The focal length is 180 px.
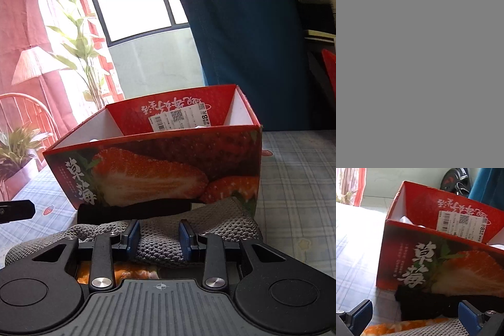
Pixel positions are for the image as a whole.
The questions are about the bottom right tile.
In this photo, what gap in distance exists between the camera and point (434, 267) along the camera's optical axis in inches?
10.65

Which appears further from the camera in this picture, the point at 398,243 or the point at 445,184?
the point at 445,184

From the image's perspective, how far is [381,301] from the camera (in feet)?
0.936

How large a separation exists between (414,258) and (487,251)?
105 mm

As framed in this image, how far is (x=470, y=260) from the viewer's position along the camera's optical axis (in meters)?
0.260

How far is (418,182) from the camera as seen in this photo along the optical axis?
2037 mm

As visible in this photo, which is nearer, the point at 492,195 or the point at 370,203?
the point at 492,195

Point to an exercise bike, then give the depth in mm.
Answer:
(457, 174), 1620 mm

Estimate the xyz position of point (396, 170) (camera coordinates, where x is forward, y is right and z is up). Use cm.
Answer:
(189.5, -25.8, 90.4)

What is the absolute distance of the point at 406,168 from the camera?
6.263 feet

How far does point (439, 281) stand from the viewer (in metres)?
0.287

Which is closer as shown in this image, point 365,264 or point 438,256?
point 438,256

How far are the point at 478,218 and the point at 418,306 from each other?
0.965ft

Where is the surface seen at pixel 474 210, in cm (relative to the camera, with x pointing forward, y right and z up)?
(44.7, 13.7, 10.5)

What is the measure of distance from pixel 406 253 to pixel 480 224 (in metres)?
0.283

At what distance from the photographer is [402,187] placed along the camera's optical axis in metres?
0.384

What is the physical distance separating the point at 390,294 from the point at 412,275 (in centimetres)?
5.6

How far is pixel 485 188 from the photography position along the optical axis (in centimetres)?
51.4
